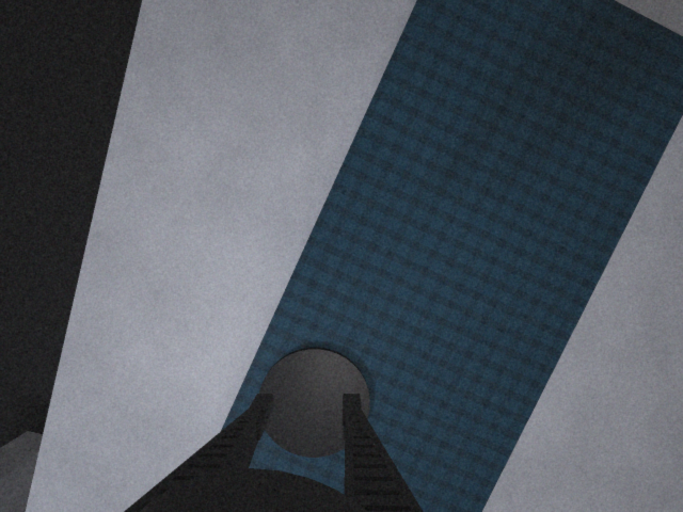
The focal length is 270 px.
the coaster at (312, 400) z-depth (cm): 21
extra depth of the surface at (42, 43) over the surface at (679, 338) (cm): 81
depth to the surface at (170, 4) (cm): 20
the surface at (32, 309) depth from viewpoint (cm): 108
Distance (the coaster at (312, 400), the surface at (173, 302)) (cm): 13
